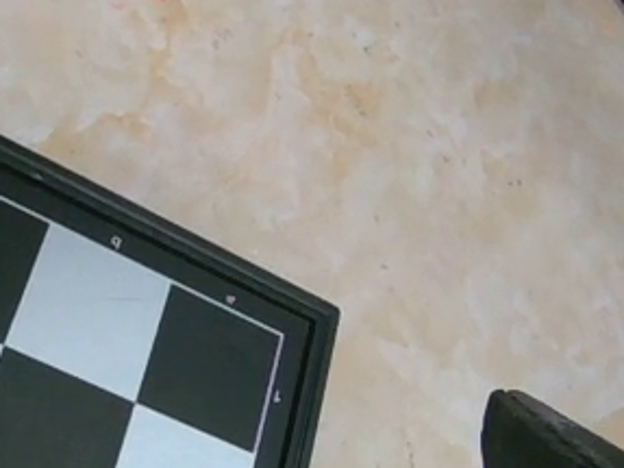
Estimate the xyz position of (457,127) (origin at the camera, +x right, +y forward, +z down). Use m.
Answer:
(0.058, 0.397, -0.043)

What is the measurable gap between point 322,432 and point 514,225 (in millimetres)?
137

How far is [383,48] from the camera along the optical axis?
0.389 m

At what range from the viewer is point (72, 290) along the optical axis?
0.229 m

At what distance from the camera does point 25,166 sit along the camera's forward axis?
233 millimetres

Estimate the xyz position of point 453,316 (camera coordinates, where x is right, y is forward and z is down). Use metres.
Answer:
(0.051, 0.355, 0.031)

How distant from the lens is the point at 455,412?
0.337m

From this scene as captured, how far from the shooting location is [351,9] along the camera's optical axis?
387 mm

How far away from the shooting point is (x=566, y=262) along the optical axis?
403mm

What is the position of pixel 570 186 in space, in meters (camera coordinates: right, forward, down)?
(0.111, 0.424, -0.020)

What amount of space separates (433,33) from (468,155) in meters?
0.057

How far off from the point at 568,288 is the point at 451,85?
3.79 inches

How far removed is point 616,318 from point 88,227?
252 mm

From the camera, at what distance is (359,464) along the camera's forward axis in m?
0.306

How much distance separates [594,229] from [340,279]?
0.146 meters

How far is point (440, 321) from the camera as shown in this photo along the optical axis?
0.350m

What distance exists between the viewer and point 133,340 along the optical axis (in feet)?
0.767
